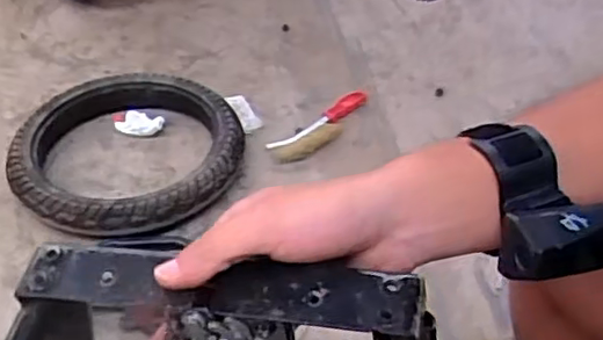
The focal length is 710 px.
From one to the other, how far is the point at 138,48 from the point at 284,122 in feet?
1.221

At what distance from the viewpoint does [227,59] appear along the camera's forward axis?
4.523 ft

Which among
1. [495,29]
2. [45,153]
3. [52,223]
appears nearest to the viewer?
[52,223]

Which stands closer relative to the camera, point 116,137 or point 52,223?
point 52,223

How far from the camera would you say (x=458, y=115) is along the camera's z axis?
1.255 m

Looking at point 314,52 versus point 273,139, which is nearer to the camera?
point 273,139

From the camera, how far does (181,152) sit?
1.167m

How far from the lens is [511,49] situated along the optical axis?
1.421 metres

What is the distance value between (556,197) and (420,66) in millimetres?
1033

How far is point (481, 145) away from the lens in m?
0.382

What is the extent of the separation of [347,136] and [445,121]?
0.176m

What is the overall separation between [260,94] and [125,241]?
1.384ft

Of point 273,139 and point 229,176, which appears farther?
point 273,139

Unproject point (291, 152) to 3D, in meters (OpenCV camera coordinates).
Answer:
(-0.016, -0.028, 1.164)

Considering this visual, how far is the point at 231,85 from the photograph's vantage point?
4.329 feet

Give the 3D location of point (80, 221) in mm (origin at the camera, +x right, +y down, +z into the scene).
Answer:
(-308, 71, 984)

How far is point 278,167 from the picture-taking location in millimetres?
1146

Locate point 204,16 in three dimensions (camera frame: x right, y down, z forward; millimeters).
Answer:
(-208, -328, 1522)

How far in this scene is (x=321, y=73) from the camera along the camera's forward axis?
135.2 cm

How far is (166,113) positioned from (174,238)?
0.292m

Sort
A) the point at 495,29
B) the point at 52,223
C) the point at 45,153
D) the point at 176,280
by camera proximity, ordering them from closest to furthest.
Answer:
the point at 176,280 < the point at 52,223 < the point at 45,153 < the point at 495,29

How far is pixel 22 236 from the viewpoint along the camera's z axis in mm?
1016

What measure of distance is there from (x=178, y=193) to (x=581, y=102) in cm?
69.3
